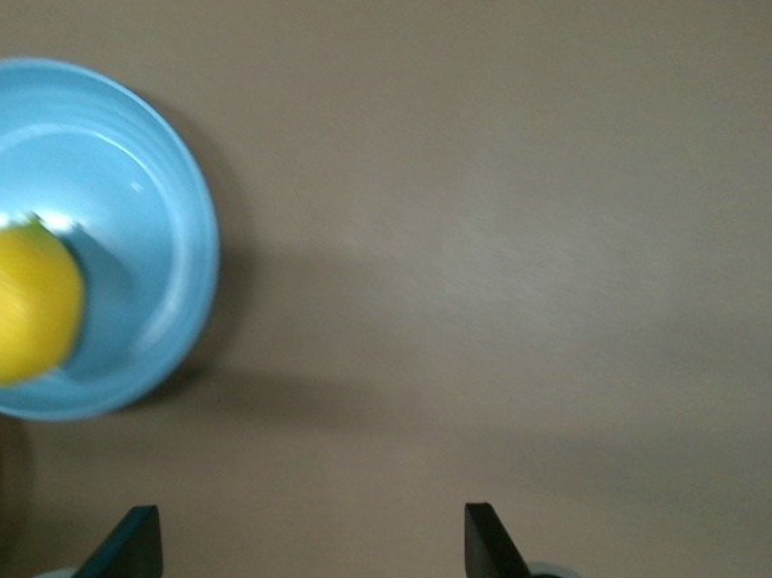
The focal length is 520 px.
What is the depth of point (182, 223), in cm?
30.1
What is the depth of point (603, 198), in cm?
30.2
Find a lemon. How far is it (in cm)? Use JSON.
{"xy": [11, 299], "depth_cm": 25.9}
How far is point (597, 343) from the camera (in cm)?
31.1
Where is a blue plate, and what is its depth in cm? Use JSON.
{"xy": [22, 134], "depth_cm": 29.8}
